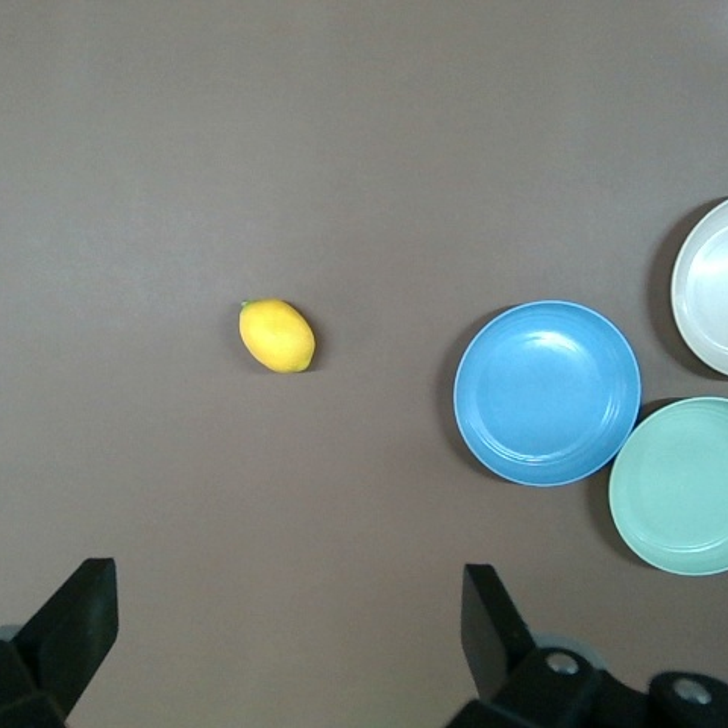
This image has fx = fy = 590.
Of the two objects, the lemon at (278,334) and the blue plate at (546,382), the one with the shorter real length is the lemon.
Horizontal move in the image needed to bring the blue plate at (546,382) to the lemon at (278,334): left.
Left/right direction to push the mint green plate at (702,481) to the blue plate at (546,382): left.
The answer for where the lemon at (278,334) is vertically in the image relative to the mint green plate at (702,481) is up.
